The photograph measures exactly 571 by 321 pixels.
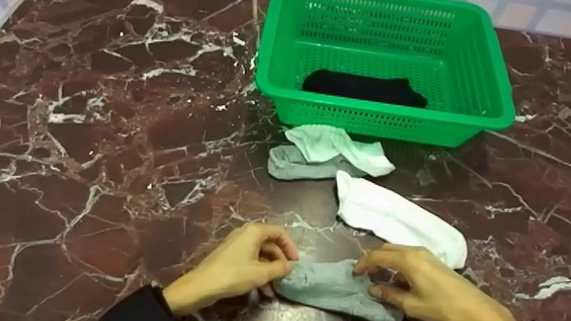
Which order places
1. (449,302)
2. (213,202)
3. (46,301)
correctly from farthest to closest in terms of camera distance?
1. (213,202)
2. (46,301)
3. (449,302)

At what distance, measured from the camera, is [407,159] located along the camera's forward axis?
631 millimetres

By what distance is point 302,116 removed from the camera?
24.34 inches

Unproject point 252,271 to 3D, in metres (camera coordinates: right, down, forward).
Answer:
(-0.034, 0.113, 0.446)

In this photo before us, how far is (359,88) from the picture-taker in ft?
2.205

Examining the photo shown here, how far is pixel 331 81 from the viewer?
0.670m

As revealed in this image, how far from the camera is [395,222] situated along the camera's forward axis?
22.36 inches

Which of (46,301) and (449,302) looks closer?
(449,302)

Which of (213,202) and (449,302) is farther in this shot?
(213,202)

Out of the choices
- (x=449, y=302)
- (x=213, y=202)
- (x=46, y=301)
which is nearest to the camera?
(x=449, y=302)

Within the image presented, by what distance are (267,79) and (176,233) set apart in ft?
0.760

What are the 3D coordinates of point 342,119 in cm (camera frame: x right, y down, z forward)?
(8.1, -5.9, 60.8)

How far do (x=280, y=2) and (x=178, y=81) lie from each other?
0.206 metres

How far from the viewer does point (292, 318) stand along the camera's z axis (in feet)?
1.645

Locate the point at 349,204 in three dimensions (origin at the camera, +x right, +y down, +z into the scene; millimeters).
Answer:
(85, 59, 576)

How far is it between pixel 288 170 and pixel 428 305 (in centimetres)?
25.1

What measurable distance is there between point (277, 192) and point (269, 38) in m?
0.220

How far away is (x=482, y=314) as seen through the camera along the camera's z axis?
0.415m

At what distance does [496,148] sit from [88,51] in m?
0.679

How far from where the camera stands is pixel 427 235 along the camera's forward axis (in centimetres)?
55.8

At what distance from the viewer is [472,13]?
0.691 meters

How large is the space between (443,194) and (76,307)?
48.7cm
